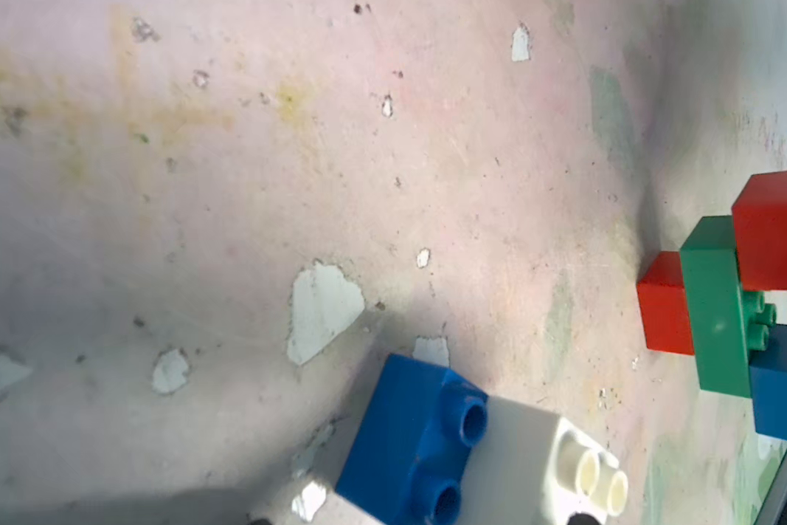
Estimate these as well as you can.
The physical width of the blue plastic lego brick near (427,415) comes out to 0.9 inches.
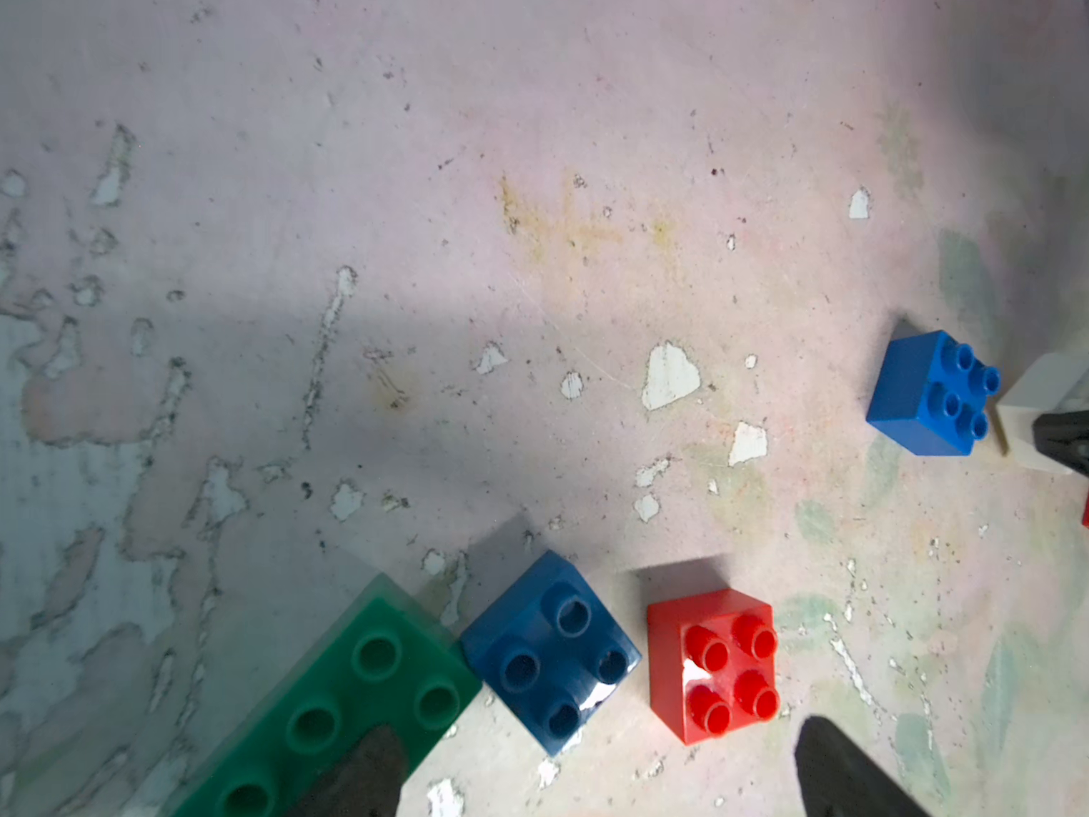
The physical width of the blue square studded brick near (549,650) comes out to 1.4 inches.
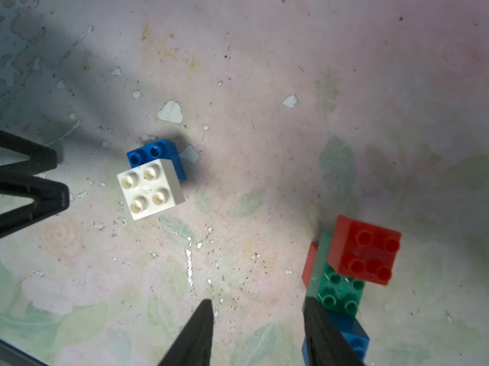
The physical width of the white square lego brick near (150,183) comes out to 1.5 inches.
